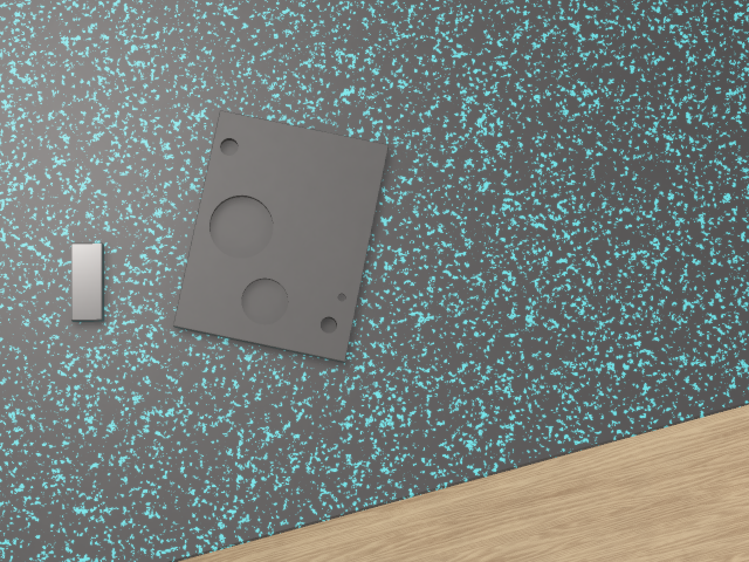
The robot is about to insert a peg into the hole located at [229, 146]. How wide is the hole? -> 1.3 centimeters.
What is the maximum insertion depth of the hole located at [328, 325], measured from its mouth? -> 1.0 centimeters.
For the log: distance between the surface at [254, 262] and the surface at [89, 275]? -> 12.0 centimeters.
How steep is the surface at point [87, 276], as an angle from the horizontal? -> 0 deg.
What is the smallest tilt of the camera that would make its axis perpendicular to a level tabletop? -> 8 deg.
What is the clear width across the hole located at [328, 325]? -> 1.2 centimeters.
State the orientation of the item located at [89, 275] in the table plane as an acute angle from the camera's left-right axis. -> 89 deg.
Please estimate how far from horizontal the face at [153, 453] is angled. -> 0 deg.
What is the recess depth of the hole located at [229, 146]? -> 0.8 centimeters.
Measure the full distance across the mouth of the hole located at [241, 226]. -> 4.7 centimeters.
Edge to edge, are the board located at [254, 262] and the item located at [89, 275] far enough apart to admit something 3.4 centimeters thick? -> Yes.
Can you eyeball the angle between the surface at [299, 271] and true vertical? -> 90 deg.
